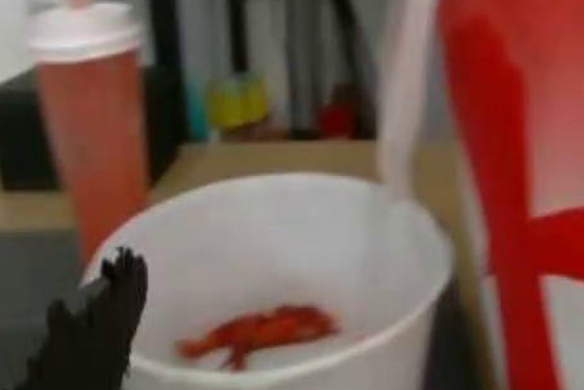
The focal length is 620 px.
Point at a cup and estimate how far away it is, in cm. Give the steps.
Location: (85, 41)
Edges: (43, 115), (141, 97)
Span in pixels = sqrt((141 - 43)^2 + (115 - 97)^2) = 100 px
Real span ≈ 7.4 cm
Distance from the camera = focal length * real span / span in pixels = 620 * 7.4 / 100 = 45.9 cm
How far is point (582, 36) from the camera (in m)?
0.257
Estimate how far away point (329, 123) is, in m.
2.796
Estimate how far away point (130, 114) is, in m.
0.489
